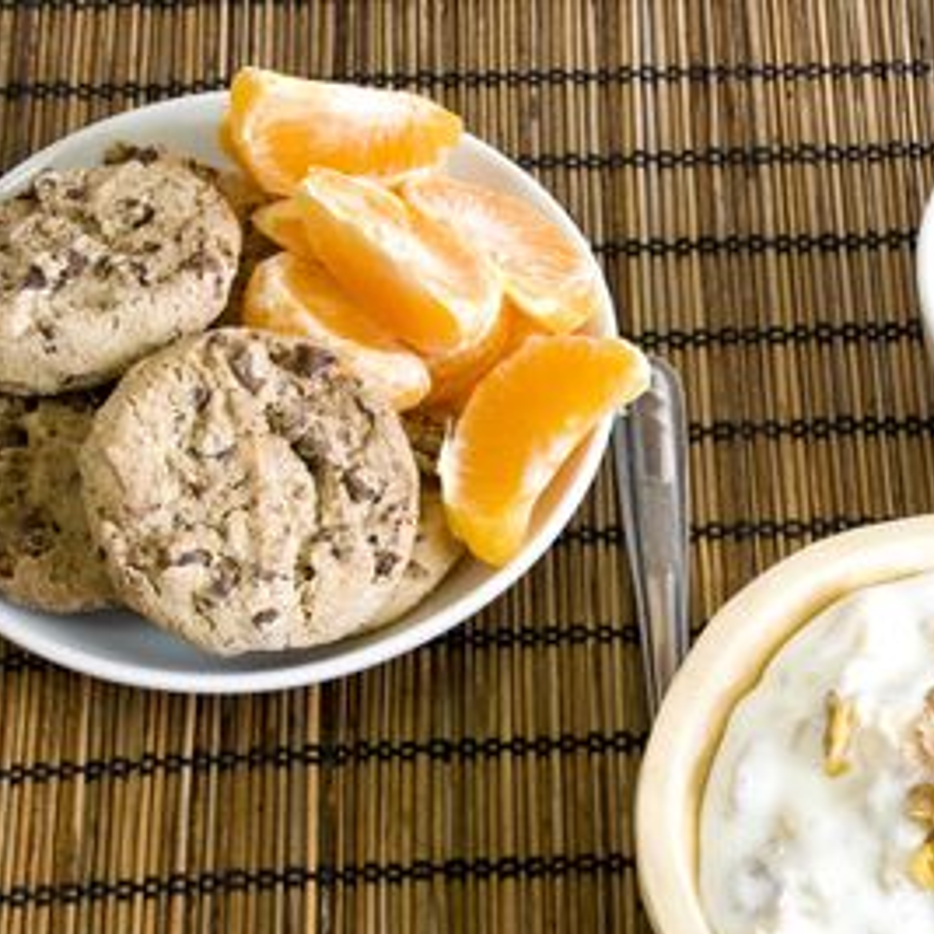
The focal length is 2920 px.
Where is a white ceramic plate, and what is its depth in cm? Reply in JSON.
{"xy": [131, 634], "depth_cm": 61.3}
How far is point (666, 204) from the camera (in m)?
0.697
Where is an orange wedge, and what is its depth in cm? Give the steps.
Position in the image: (330, 131)
Opposite edges: (222, 124), (460, 134)
Size in the image = sqrt((460 - 222)^2 + (134 - 124)^2) = 238 px
Physical size ≈ 5.1 cm
Distance = focal length * physical size / size in the image = 2920 * 5.1 / 238 = 62.6 cm
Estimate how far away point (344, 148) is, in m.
0.625
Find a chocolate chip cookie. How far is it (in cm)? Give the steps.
Position in the image: (250, 494)
Opposite edges: (106, 404), (400, 582)
Size in the image = sqrt((400 - 106)^2 + (582 - 404)^2) = 344 px
Physical size ≈ 6.9 cm
Distance = focal length * physical size / size in the image = 2920 * 6.9 / 344 = 58.6 cm
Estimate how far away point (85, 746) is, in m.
0.629
